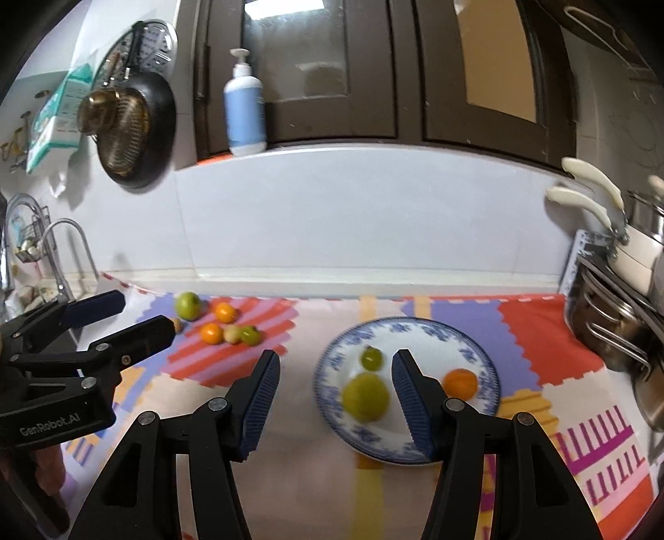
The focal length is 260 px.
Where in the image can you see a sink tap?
(51, 257)

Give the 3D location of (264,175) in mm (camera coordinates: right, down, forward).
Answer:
(-103, -158, 335)

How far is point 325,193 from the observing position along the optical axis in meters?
0.343

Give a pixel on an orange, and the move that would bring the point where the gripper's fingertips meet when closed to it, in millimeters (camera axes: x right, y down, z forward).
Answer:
[460, 383], offset (125, 63, 96)

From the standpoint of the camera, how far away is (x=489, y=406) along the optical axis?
0.695 feet

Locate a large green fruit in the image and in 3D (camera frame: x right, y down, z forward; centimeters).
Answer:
(365, 396), at (2.7, 10.1, 21.6)

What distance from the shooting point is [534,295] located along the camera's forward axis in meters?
0.359

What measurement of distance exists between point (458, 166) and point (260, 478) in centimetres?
43.3

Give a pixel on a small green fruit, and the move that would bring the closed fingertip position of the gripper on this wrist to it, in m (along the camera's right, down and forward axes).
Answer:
(371, 358), offset (0.039, 0.046, 0.152)

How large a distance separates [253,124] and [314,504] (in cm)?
45.9

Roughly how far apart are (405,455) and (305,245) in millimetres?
312

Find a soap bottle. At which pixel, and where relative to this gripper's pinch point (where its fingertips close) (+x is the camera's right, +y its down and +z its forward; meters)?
[245, 108], offset (-0.132, -0.294, 0.162)

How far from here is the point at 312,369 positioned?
29.8 cm

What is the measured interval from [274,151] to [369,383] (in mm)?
319

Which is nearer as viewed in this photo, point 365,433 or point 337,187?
point 365,433

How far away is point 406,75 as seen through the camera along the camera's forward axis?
0.951 ft

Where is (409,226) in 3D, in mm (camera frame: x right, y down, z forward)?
(108, -86, 356)

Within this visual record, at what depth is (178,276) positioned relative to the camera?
434mm

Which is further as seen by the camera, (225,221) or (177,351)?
(225,221)

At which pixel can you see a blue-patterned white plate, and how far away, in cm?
(477, 349), 28.8 cm

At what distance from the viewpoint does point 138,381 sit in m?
0.260

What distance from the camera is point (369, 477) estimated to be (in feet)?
0.581

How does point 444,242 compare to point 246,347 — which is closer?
point 246,347
